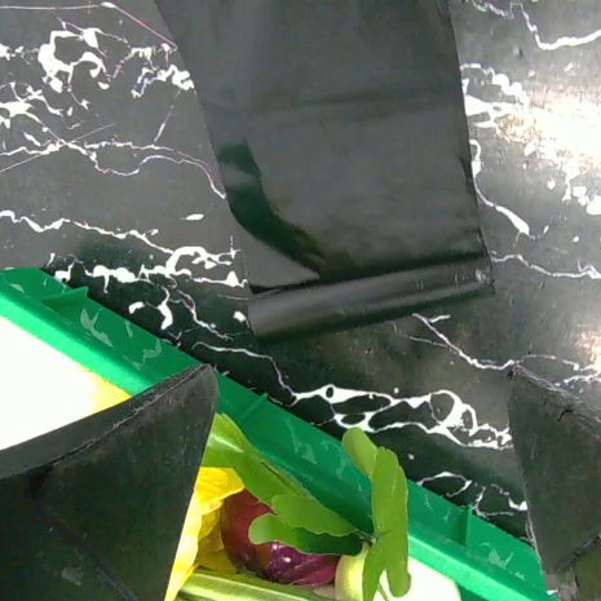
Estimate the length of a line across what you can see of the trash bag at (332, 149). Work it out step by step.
Actual span ≈ 12.8 cm
Opposite edges: (220, 169), (465, 126)
Span in the image = sqrt((465 - 220)^2 + (169 - 126)^2) = 249 px
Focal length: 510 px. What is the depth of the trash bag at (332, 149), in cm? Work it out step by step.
Depth = focal length * actual span / span in the image = 510 * 12.8 / 249 = 26.2 cm
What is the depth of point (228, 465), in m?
0.21
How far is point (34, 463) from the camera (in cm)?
7.5
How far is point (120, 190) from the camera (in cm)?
28.4
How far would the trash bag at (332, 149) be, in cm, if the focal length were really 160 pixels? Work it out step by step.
Depth = focal length * actual span / span in the image = 160 * 12.8 / 249 = 8.2 cm
